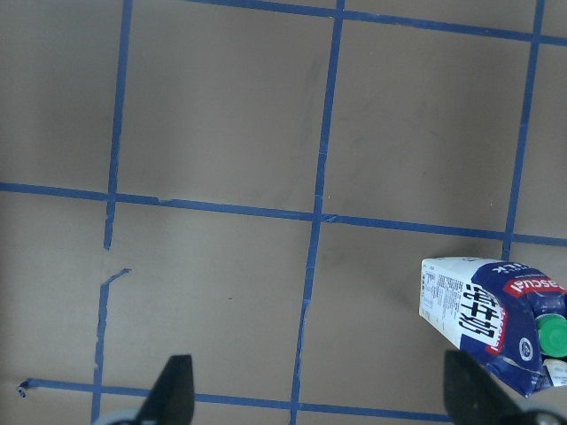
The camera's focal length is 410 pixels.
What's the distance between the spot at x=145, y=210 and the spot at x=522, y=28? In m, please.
approximately 0.490m
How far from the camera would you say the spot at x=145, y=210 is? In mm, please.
approximately 486mm
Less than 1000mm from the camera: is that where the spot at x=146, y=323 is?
yep
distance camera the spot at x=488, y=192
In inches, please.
approximately 19.5in
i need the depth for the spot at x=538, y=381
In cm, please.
approximately 31.5cm
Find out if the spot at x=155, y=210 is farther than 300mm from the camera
yep
